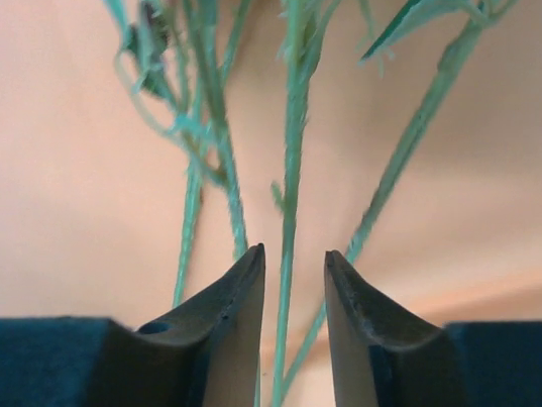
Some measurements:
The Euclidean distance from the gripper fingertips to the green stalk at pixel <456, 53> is 9cm.
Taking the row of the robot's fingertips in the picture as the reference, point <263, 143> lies above it.
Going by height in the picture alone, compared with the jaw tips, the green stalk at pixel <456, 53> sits higher.
